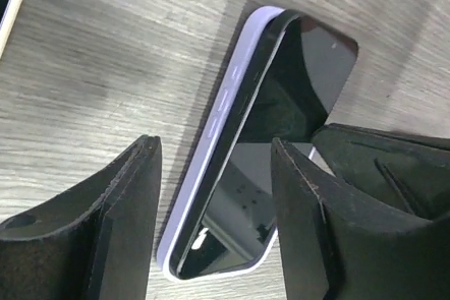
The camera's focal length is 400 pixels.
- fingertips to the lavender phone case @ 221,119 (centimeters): 4.4
